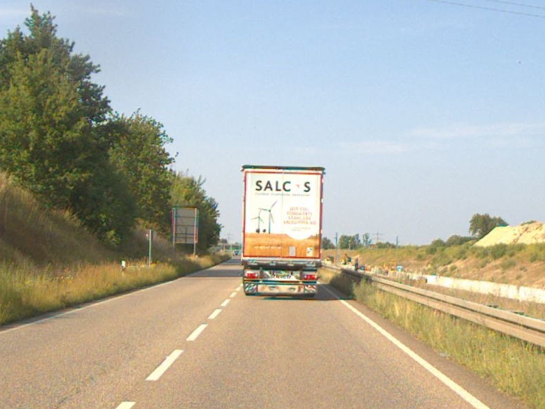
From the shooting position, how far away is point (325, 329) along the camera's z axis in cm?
2301

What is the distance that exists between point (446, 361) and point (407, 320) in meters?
7.11

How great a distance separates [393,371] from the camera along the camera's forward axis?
14931 millimetres

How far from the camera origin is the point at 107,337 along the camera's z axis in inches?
800

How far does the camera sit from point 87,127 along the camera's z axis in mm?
61849

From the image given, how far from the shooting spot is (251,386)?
13.1 m

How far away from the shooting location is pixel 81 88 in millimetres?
61812

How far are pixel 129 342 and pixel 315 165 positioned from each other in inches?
652

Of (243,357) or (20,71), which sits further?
(20,71)

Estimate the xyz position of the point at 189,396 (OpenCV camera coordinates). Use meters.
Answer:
(-0.89, 1.97, 12.09)

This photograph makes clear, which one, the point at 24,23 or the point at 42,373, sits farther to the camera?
the point at 24,23

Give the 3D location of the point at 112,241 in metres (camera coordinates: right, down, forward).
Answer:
(-9.83, 2.18, 69.36)

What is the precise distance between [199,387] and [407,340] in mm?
8050

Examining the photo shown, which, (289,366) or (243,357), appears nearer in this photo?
(289,366)

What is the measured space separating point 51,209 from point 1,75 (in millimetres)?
8438

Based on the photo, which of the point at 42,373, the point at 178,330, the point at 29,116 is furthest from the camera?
the point at 29,116

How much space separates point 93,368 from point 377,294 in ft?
58.2

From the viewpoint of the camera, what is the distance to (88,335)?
828 inches

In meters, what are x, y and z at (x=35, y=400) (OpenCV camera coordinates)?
(-2.43, 1.93, 11.63)

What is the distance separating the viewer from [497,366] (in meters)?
13.6

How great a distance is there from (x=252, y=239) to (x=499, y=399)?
2295 centimetres

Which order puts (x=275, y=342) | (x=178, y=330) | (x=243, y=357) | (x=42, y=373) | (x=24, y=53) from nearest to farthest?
(x=42, y=373)
(x=243, y=357)
(x=275, y=342)
(x=178, y=330)
(x=24, y=53)

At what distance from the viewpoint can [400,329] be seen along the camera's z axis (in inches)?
915
